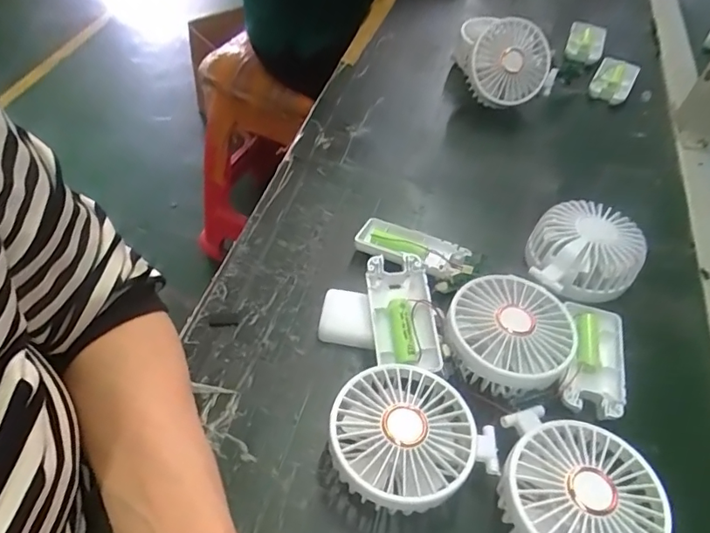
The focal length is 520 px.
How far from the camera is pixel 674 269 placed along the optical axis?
48.1 cm

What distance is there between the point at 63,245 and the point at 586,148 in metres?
0.55

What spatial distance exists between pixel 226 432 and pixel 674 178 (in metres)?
0.51

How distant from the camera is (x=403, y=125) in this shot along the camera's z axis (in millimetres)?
614

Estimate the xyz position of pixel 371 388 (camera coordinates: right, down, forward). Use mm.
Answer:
(10, 76, 320)

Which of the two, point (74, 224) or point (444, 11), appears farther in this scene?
point (444, 11)

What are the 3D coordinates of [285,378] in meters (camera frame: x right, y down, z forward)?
(-0.051, 0.081, 0.367)

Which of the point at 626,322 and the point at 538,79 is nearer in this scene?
the point at 626,322

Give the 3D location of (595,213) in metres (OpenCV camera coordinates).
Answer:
(0.200, -0.043, 0.453)

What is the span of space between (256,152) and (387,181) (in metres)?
1.09

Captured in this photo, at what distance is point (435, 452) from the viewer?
297 millimetres

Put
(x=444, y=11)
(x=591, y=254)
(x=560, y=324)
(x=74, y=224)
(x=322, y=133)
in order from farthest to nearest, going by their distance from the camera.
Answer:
(x=444, y=11), (x=322, y=133), (x=591, y=254), (x=560, y=324), (x=74, y=224)

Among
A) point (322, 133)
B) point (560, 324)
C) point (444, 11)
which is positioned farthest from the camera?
point (444, 11)

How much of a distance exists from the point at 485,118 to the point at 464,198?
0.14 metres

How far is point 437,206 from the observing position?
51.5 cm

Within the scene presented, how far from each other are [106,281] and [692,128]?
62.5 cm

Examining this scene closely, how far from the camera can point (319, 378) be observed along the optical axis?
36.9cm

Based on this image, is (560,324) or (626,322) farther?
(626,322)

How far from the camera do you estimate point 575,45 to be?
721mm

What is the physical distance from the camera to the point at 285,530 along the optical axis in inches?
11.68

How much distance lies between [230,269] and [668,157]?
47.7 cm

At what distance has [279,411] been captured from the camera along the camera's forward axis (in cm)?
34.9

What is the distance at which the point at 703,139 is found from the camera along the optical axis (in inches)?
23.72
